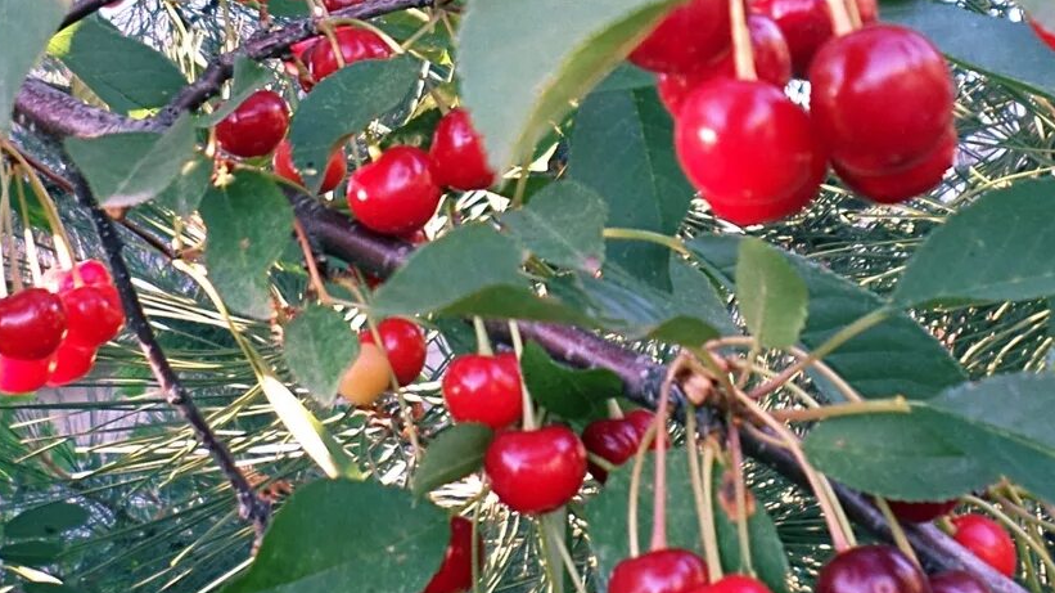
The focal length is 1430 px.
Which is at a greater distance from the camera, the red cherry at [748, 149] or the serrated leaf at [332, 566]? Reply in plain English. -> The serrated leaf is further away.
To grasp the red cherry at [748, 149], what opening width is needed? Use cm. Reply in plain English. -> About 2.0 cm.
